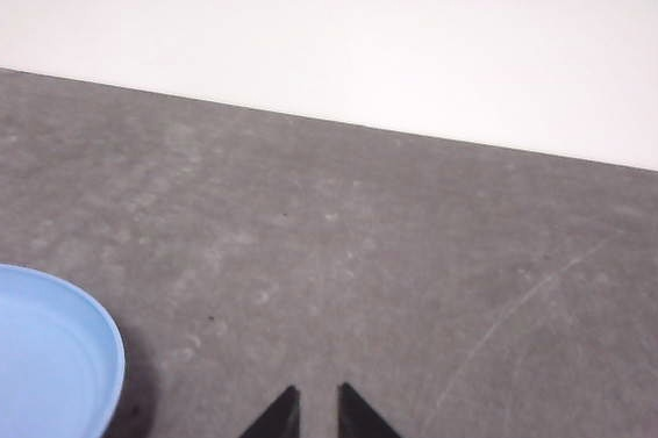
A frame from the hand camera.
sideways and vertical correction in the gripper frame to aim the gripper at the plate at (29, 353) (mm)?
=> 153 mm to the left; 68 mm down
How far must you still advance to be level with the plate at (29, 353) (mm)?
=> 144 mm
